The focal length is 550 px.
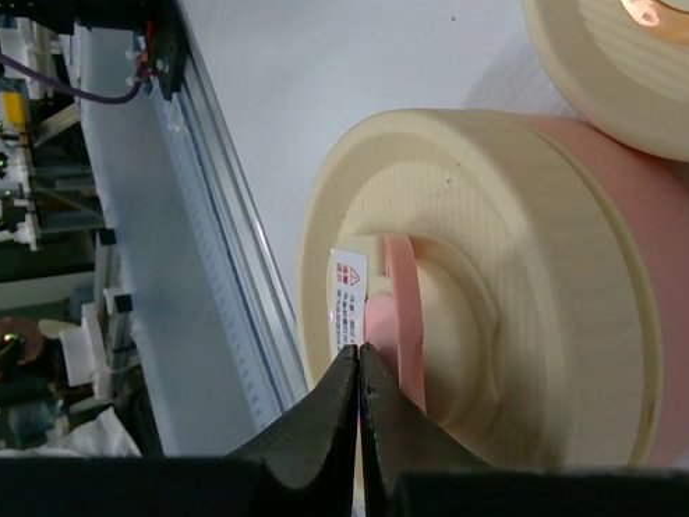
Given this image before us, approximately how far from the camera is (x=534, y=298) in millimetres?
104

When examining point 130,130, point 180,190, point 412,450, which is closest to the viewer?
point 412,450

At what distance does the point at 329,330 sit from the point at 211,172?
0.311 metres

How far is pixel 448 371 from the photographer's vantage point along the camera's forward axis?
5.00 inches

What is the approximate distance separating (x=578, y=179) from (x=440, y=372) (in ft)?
0.177

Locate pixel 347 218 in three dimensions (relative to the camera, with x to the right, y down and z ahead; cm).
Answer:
(0.1, -1.2, 16.3)

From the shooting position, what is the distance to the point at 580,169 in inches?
4.54

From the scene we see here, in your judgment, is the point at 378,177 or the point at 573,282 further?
the point at 378,177

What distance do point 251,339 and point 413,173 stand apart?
0.994 feet

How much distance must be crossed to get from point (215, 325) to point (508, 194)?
427mm

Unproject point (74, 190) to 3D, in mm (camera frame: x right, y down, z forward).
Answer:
(-1732, -436, 3599)

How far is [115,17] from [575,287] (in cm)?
50.9

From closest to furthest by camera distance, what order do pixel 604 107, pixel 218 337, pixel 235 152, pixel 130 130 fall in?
pixel 604 107, pixel 235 152, pixel 218 337, pixel 130 130

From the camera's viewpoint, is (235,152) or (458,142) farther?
(235,152)

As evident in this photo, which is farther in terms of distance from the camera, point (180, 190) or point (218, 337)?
point (180, 190)

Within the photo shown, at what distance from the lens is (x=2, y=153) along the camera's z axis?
3.344m

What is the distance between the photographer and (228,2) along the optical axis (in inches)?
14.72

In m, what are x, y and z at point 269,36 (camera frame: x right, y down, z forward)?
(-0.043, -0.129, 0.325)

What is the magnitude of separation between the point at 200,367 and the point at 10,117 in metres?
3.388

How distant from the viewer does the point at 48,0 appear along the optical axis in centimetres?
45.1

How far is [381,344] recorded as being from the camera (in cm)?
13.9

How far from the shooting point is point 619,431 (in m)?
0.103

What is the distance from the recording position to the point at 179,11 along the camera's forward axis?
1.533 feet
